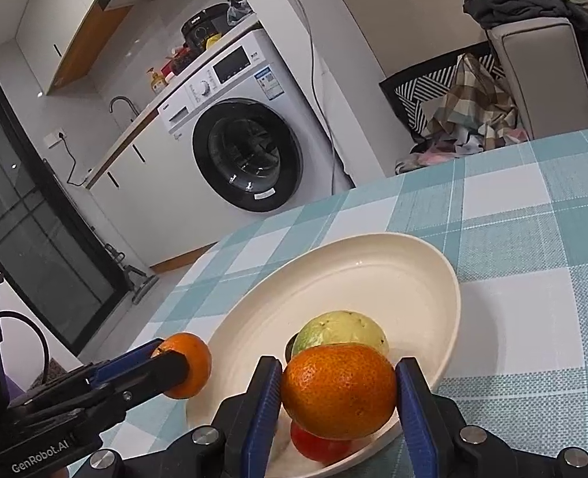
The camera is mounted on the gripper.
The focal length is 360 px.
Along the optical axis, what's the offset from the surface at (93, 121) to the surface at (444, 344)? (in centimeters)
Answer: -189 centimetres.
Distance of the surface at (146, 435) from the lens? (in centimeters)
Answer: 24 centimetres.
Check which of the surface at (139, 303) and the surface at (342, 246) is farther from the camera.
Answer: The surface at (139, 303).
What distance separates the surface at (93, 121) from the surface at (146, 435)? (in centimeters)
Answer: 239 centimetres.
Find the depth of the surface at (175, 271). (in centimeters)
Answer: 213 centimetres.
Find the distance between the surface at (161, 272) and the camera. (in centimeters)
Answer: 225 centimetres.
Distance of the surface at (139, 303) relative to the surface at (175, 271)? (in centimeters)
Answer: 32 centimetres.
